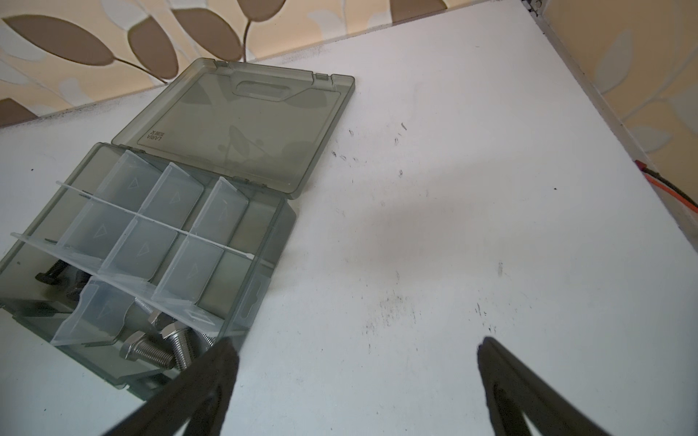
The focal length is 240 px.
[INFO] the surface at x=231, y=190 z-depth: 27.9 centimetres
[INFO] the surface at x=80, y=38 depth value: 39.0 centimetres
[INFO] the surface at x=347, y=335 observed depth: 23.9 centimetres
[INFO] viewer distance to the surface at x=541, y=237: 24.7 centimetres
